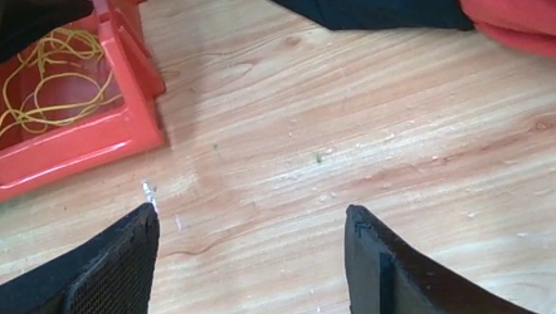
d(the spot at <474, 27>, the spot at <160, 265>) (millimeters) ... 231
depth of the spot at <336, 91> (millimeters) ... 334
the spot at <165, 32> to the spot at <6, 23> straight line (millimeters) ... 119
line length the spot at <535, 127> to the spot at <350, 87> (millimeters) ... 107
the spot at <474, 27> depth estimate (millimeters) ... 315
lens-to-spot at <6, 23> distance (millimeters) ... 295
